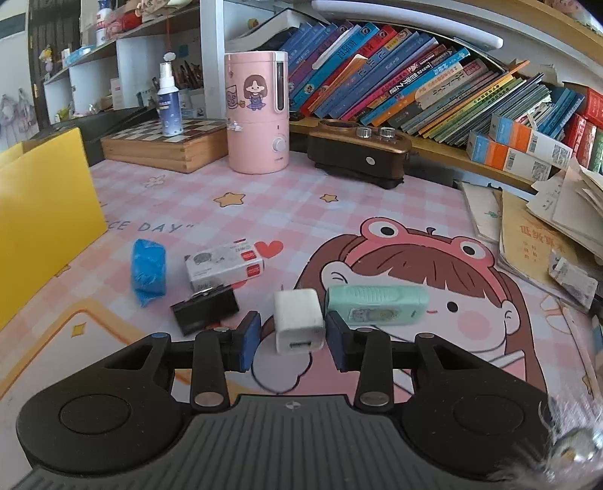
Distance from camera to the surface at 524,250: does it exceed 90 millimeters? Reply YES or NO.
YES.
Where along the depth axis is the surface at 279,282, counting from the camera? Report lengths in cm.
Roughly 19.9 centimeters.
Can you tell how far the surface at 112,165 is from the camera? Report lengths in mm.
Roughly 414 millimeters.
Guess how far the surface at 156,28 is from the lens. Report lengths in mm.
Roughly 510 millimeters.
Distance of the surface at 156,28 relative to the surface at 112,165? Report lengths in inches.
Roughly 17.7 inches.
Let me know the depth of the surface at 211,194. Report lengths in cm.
Roughly 30.8 centimeters.
